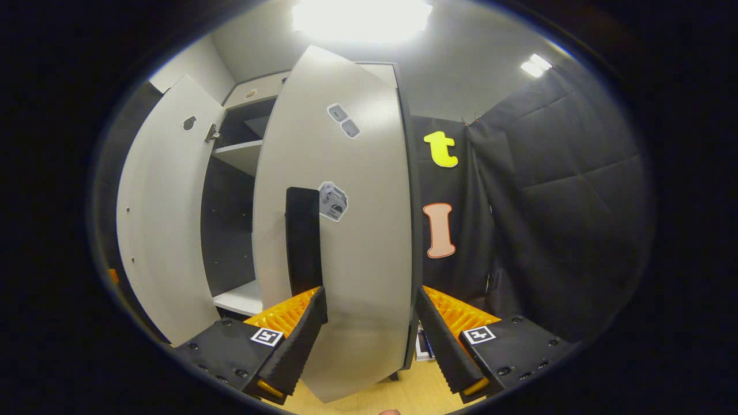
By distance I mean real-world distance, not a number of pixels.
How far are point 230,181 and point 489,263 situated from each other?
1.21 m

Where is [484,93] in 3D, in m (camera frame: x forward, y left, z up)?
(0.835, -0.802, 0.951)

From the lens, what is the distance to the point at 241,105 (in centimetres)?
32.9

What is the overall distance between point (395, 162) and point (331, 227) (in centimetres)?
15.9

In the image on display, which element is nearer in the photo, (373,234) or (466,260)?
(373,234)

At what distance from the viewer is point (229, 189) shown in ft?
1.40

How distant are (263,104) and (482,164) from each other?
3.510 feet

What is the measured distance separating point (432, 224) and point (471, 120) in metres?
0.90

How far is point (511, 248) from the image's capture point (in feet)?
2.26

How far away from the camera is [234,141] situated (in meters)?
0.40

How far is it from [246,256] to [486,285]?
1.14 meters

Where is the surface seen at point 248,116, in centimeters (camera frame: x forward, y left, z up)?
(39.0, 37.0, 32.9)

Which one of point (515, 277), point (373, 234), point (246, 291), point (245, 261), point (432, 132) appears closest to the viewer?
point (373, 234)

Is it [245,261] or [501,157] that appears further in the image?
[501,157]

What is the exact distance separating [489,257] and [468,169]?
0.57m

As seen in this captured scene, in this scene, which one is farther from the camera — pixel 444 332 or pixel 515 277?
pixel 515 277

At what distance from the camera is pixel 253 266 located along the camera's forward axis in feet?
1.76

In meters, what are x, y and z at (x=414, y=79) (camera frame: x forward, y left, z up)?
(0.929, -0.301, 1.036)

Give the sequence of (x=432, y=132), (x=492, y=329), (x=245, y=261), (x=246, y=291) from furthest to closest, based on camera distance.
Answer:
1. (x=432, y=132)
2. (x=245, y=261)
3. (x=246, y=291)
4. (x=492, y=329)

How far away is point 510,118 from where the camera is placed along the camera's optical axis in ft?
2.01

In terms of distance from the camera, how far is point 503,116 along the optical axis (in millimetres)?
662

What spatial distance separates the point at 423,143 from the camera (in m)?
0.95

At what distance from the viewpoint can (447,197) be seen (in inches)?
35.18
